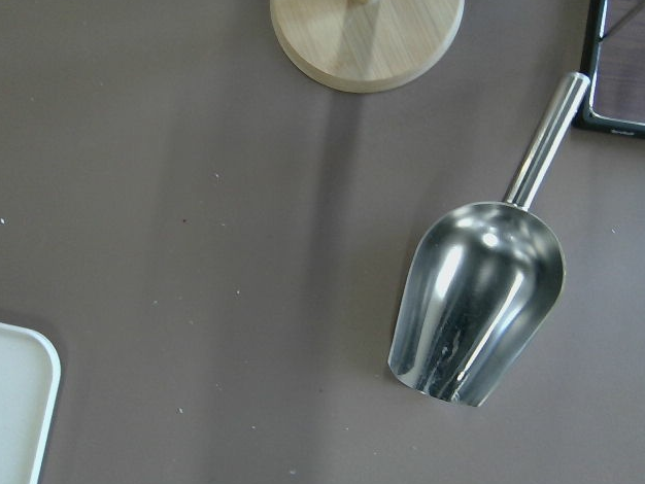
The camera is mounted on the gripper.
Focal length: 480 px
camera to the spot at (516, 32) distance pls
Answer in centimeters. -> 36.7 cm
Distance of the spot at (619, 279) relative to the spot at (82, 142) in centimeters? -> 42.7 cm
If I'm looking through this camera, how far away is the spot at (0, 358) in centimeters? -> 37.4 cm
What's the z-distance of the spot at (82, 142) from the camera in centimeters? -> 38.4 cm
depth from camera for the spot at (202, 106)
Answer in centimeters. -> 38.0 cm
Looking at this photo, what's the depth of the spot at (619, 279) in centimeters? -> 34.8 cm
Give the depth of the spot at (160, 375) relative to the camera. Answer in centimeters. -> 36.7 cm
